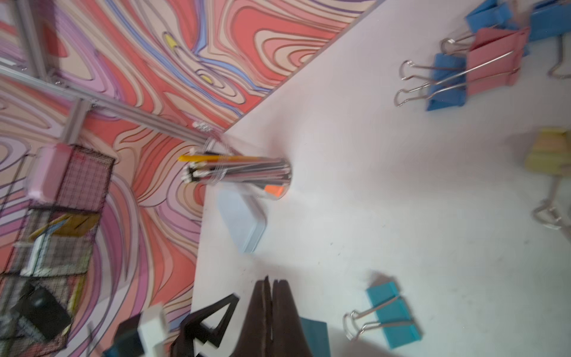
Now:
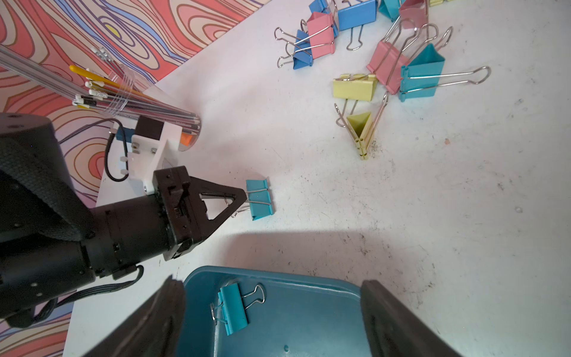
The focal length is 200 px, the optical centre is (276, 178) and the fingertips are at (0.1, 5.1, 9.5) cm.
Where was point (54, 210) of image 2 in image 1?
out of view
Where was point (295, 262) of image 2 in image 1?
out of view
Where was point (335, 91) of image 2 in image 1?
[534, 162]
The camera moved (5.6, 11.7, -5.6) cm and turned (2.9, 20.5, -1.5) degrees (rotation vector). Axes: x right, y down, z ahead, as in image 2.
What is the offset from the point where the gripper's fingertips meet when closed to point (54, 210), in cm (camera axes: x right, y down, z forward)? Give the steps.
Same point in image 1: out of view, so can't triangulate
Estimated depth ~ 13.7 cm
Right of the camera ~ -15.3 cm
Down from the camera ~ 2.0 cm
Offset = (right, down, depth) - fingertips = (-15.3, 2.0, 13.7) - (0.1, 5.1, 9.5) = (-15.4, -3.1, 4.2) cm
Is that point where the fingertips would close? no
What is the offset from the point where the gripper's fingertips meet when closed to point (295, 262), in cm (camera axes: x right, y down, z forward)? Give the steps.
Same point in image 1: out of view, so can't triangulate
Estimated depth ~ 25.7 cm
Right of the camera ~ 2.4 cm
Down from the camera ~ 10.1 cm
Offset = (right, down, depth) - fingertips = (2.4, 10.1, 25.7) - (0.1, 5.1, 9.5) = (2.3, 5.0, 16.2) cm
Is that point where the fingertips would close? no
